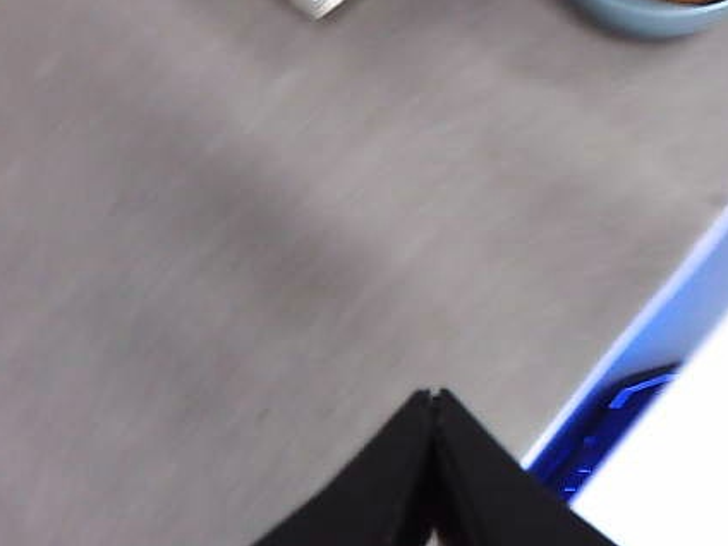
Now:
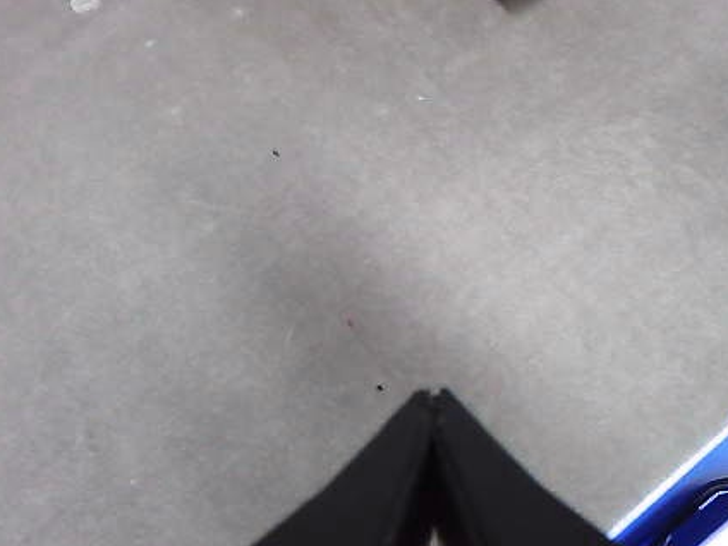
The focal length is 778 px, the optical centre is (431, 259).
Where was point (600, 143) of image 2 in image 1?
[422, 148]
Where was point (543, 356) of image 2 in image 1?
[399, 364]
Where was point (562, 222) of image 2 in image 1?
[398, 233]
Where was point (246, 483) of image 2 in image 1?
[144, 540]
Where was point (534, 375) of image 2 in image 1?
[394, 383]
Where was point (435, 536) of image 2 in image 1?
on the gripper
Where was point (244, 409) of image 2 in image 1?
[129, 471]
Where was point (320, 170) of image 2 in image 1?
[159, 222]
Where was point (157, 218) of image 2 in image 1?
[5, 300]
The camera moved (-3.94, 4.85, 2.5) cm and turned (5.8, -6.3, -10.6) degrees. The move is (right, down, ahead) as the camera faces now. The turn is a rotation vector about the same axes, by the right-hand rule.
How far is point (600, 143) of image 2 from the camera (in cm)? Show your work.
Same point in image 1: (422, 148)
Lens distortion: small
With the camera's turn undone = (422, 148) rotated by (-5.8, 6.3, 10.6) degrees = (520, 235)
Shift in y = 235 - 143 = 92 px
Pixels from centre = 235 - 259 = -24 px
Depth = (focal length · move down - pixels from centre · move ahead) / shift = (778 · 4.85 - (-24) · 2.5) / 92 = (3773.3 - (-60)) / 92 = 3833.3 / 92 = 41.7 cm
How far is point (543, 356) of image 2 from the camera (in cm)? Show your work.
Same point in image 1: (399, 364)
Lens distortion: small
With the camera's turn undone = (399, 364) rotated by (-5.8, 6.3, 10.6) degrees = (458, 445)
Shift in y = 445 - 356 = 89 px
Pixels from centre = 445 - 259 = 186 px
Depth = (focal length · move down - pixels from centre · move ahead) / shift = (778 · 4.85 - 186 · 2.5) / 89 = (3773.3 - 465) / 89 = 3308.3 / 89 = 37.2 cm
